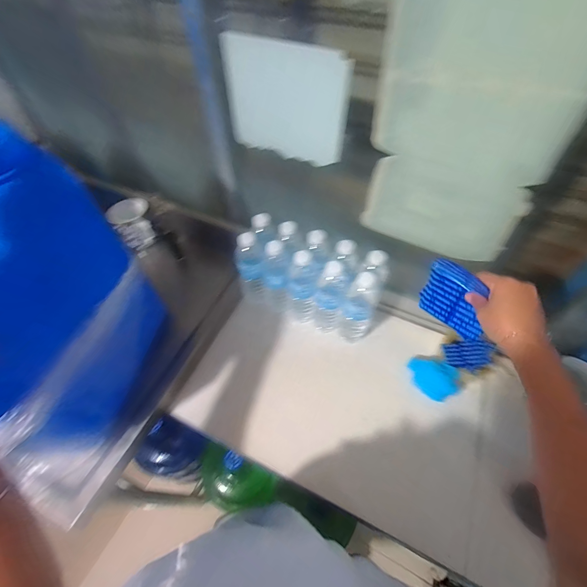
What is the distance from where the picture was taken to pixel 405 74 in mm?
388

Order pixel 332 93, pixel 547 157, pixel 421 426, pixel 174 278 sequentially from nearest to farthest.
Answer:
pixel 547 157
pixel 332 93
pixel 421 426
pixel 174 278

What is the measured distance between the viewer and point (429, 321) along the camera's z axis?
675 millimetres

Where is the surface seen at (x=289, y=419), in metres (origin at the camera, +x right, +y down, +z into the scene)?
(-0.007, 0.259, 0.618)

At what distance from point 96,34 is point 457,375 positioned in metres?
1.195

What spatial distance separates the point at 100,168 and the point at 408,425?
119.5cm

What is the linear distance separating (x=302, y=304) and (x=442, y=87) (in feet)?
1.471

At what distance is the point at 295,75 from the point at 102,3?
26.02 inches

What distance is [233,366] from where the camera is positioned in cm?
67.8

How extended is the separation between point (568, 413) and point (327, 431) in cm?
40.0

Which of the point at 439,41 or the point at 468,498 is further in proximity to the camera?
the point at 468,498

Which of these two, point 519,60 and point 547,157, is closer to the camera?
point 519,60

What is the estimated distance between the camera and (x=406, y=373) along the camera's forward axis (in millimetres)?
655

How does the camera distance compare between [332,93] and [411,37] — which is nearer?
[411,37]

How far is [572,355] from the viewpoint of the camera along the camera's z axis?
0.571 metres

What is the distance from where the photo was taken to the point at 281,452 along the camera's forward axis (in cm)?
58.2

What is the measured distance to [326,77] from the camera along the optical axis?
440 mm

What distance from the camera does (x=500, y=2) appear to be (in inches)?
12.53

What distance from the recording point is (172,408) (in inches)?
24.24

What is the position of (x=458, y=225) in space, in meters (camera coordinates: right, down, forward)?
(0.275, -0.114, 0.501)

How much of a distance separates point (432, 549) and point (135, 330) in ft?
2.115

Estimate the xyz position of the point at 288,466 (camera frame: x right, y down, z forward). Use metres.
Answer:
(-0.010, 0.327, 0.568)

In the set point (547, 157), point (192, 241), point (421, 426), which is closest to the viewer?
point (547, 157)
